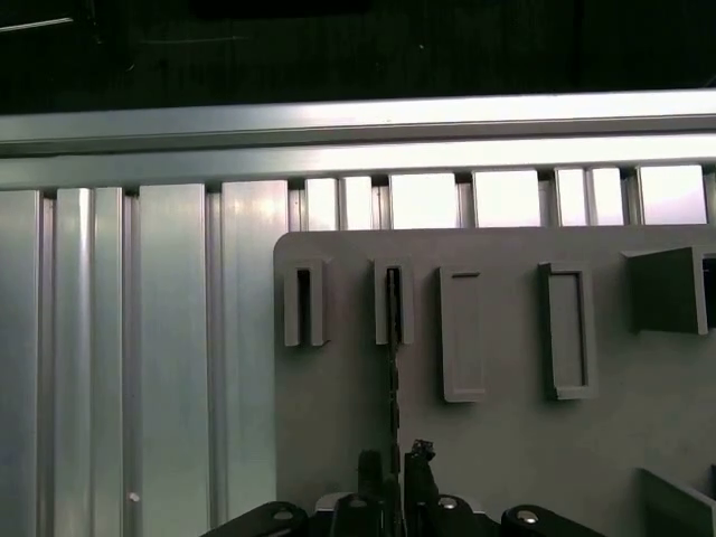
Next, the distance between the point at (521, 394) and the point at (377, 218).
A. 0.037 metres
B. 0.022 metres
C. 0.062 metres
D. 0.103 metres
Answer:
D.
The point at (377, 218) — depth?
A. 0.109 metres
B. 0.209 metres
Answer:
B.
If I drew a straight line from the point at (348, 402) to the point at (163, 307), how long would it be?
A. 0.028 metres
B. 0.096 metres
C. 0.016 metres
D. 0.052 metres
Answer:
B.
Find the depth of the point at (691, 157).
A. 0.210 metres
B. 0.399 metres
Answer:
A.
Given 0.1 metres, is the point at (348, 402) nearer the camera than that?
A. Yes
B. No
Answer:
B.
